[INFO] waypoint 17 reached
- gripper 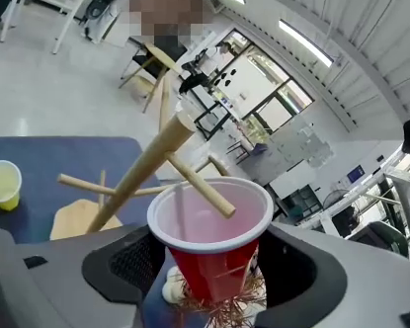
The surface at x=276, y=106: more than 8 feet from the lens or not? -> Yes
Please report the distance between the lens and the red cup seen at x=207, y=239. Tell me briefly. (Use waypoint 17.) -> 0.3 feet or so.
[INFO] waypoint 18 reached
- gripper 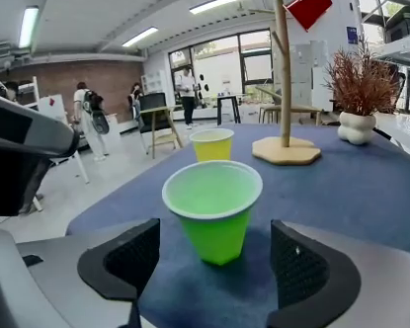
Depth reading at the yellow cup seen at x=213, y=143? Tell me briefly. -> 0.7 feet, roughly.
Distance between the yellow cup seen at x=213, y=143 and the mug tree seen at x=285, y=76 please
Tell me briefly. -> Roughly 0.7 feet in a straight line.
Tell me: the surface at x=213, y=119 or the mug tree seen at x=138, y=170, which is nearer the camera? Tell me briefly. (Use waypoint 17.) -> The mug tree seen at x=138, y=170 is in front.
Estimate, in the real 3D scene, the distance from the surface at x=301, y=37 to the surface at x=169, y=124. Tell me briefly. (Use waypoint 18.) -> Best guess: 11.9 feet.
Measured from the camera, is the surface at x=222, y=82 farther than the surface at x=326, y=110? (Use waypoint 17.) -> Yes
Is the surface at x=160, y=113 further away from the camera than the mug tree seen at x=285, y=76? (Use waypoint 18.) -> Yes
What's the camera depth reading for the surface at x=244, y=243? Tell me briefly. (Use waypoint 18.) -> It's roughly 0.5 feet from the lens.
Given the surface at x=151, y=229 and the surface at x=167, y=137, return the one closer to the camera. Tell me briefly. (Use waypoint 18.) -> The surface at x=151, y=229 is in front.
